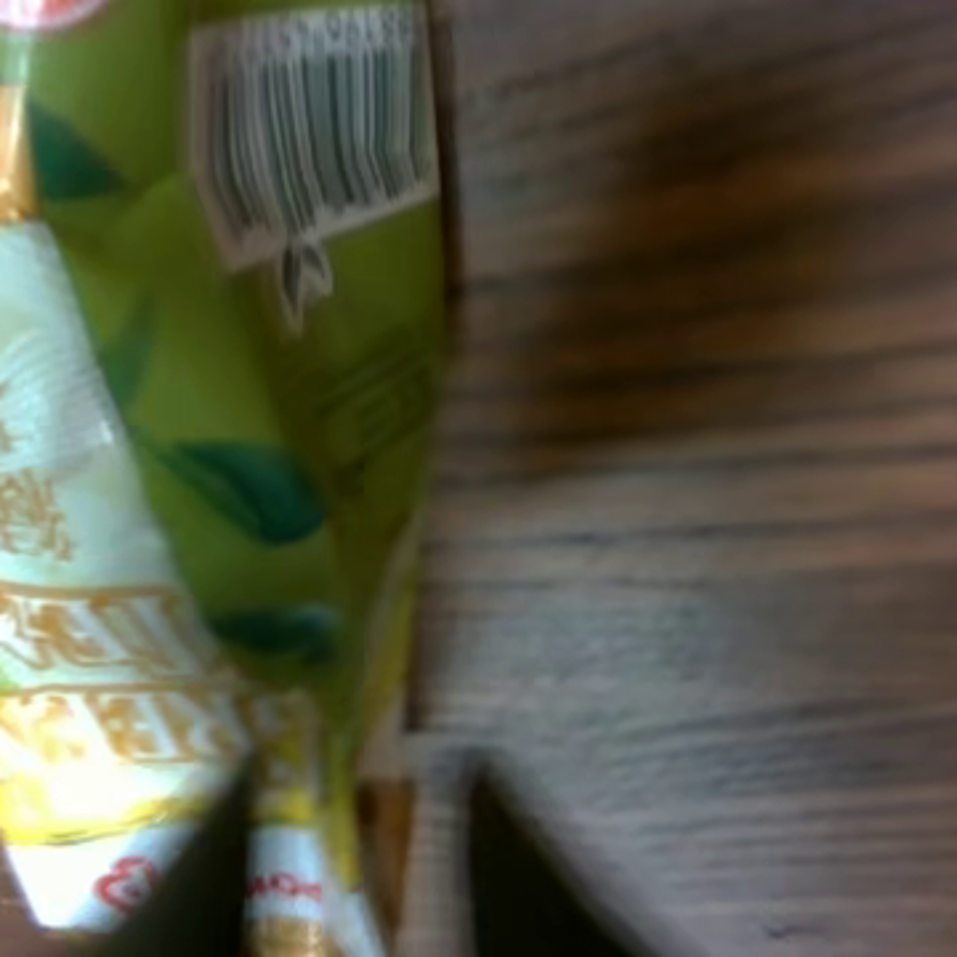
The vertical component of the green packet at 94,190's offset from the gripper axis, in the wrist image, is 6 cm up.
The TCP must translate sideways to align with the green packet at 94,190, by 2 cm left.
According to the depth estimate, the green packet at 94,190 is 6 cm from the camera.
